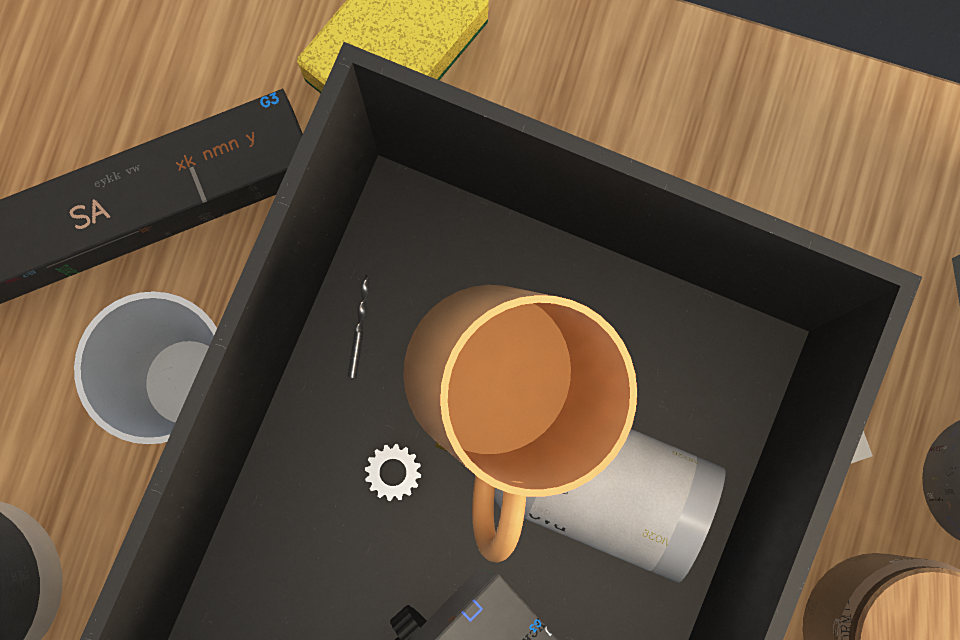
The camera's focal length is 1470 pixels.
[request] distance camera the cup @ (141, 364)
(in centimeters) A rough figure will do. Just the number.
[reply] 75
[request] How far from the cup @ (141, 364) is the spot at (645, 223) in centimeters? A rough figure will do. Just the number.
[reply] 27
[request] What distance is the gear @ (379, 464) from the camera at in centimeters? A rough figure will do. Just the number.
[reply] 75
